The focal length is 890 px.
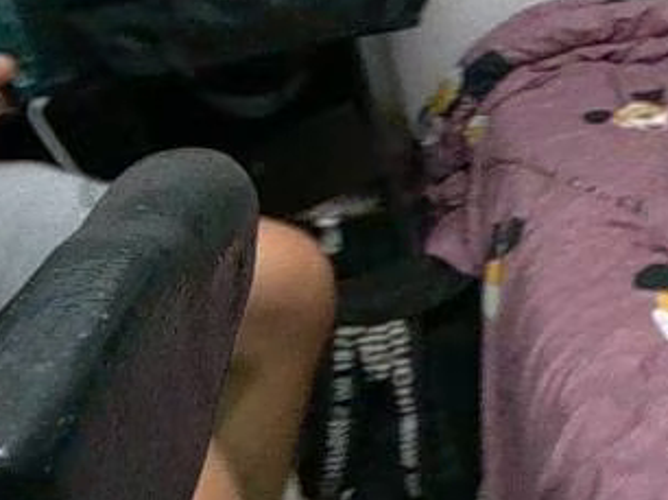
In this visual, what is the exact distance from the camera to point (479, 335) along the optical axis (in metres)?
1.09

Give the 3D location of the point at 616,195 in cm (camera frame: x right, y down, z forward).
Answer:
(30.4, -5.8, 93.1)

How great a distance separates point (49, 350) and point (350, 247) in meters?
1.07

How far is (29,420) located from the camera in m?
0.06

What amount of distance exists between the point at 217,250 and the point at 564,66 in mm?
1215

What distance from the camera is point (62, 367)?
66 millimetres

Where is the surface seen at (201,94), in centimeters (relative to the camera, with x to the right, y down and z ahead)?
(-14.3, -17.2, 100.2)

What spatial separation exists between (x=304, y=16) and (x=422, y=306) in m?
0.37

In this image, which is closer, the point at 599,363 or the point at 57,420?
the point at 57,420

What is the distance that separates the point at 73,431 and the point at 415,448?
3.444 ft

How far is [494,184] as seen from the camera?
1.10m

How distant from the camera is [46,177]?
0.83 meters

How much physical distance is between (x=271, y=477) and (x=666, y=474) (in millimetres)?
403

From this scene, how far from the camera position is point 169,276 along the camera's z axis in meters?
0.08

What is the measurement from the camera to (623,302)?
30.99 inches

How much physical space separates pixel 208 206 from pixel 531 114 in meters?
1.12

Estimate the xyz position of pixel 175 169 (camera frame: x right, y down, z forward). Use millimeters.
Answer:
(-16, -9, 97)

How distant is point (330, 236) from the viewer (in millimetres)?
1126

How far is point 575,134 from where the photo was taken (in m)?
1.08
